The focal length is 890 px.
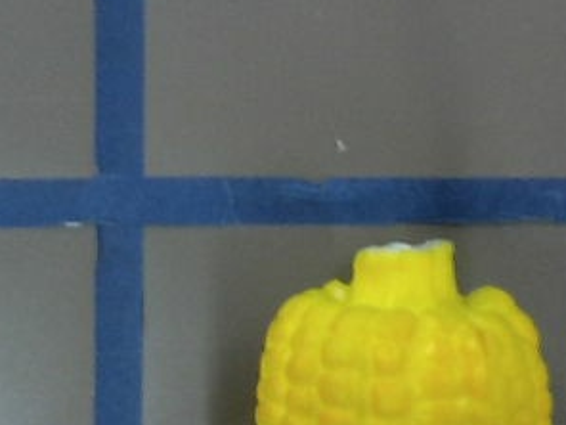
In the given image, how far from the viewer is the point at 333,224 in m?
0.179

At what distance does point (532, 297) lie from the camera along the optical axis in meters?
0.179

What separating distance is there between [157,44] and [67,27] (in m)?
0.018

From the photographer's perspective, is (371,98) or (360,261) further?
(371,98)

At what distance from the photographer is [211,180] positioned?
17.9 cm

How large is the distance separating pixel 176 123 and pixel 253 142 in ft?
0.052

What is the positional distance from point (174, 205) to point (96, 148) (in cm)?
1.9

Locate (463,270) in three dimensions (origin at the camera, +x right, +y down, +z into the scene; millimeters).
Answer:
(36, 12, 179)

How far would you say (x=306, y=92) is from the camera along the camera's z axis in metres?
0.179

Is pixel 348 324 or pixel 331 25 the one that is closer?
pixel 348 324

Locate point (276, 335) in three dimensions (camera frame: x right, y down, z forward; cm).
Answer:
(-0.1, 2.1, 15.3)

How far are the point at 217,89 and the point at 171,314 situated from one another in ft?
0.152

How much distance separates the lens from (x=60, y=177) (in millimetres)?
179

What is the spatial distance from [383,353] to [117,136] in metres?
0.072

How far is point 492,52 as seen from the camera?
17.8cm

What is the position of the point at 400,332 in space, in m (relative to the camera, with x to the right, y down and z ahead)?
(0.019, 0.019, 0.143)

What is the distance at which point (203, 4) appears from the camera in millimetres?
179

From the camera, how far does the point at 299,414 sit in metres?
0.145

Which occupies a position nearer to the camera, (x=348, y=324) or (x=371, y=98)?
(x=348, y=324)

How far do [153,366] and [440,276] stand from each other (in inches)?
2.52

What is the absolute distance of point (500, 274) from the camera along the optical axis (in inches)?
7.04
